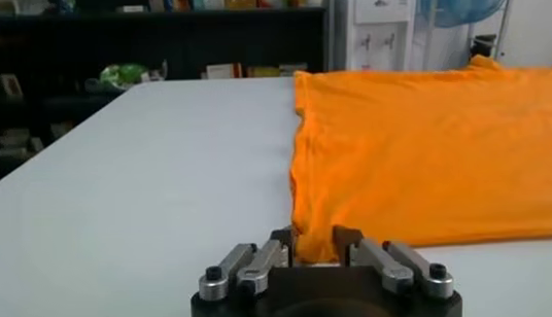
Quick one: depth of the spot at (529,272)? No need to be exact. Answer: 7 inches
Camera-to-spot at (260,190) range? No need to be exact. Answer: 11 inches
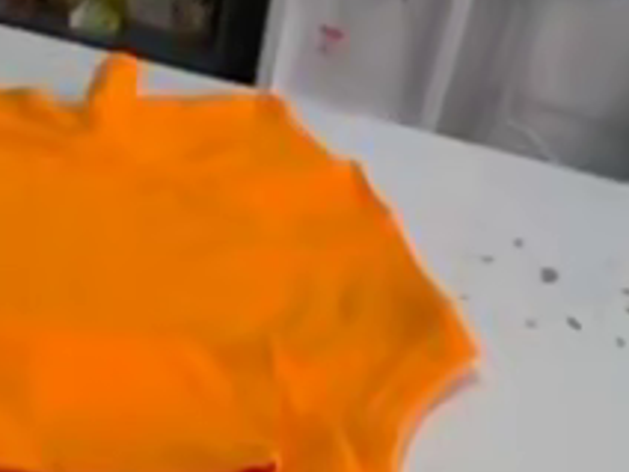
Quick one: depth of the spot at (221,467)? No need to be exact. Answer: 12 inches
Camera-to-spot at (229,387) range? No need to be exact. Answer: 13 inches
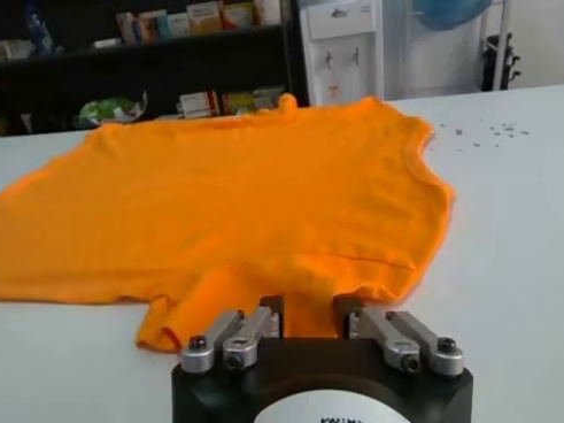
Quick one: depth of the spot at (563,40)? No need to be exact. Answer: 64 inches
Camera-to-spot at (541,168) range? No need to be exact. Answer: 14 inches
